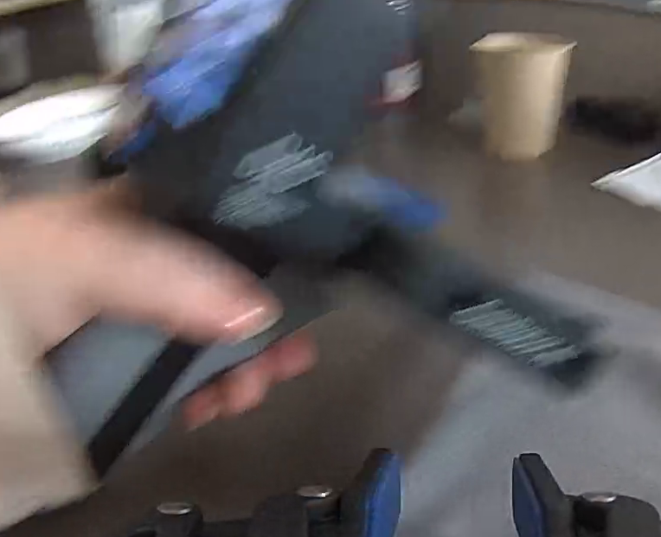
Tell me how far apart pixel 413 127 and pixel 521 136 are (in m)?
0.131

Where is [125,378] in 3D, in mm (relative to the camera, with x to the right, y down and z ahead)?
(-60, 30, 178)

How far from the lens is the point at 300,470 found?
215mm

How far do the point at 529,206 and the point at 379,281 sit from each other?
0.283m

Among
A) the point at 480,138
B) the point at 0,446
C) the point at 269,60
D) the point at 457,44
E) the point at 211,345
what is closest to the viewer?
the point at 269,60

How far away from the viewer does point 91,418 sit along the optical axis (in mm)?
176

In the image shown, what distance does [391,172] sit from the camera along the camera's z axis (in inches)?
19.35

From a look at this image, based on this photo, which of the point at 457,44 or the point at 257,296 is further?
the point at 457,44

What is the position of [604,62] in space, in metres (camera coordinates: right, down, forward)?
(0.273, -0.217, 0.597)

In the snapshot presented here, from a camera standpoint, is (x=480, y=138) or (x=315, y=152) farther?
(x=480, y=138)

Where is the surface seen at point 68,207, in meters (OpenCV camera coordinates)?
(-0.072, -0.017, 0.166)

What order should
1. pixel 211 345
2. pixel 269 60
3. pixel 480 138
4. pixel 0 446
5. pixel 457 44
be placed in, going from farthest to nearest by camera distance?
1. pixel 457 44
2. pixel 480 138
3. pixel 211 345
4. pixel 0 446
5. pixel 269 60

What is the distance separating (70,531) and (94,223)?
0.351 ft

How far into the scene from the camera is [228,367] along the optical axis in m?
0.197

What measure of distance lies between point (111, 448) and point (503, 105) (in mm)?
428

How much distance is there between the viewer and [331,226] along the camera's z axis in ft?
0.530

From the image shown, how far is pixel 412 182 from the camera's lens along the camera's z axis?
18.62 inches

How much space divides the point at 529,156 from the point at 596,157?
0.199 ft

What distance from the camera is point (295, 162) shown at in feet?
0.467

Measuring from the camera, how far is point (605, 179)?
17.90 inches

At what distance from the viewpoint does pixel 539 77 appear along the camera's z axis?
48.4 cm

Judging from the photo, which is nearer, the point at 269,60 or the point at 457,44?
the point at 269,60

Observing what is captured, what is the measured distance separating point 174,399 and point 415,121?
1.633 feet
